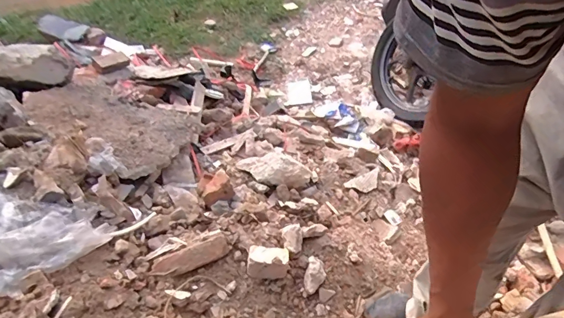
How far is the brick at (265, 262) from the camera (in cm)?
87.7
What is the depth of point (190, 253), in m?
0.831
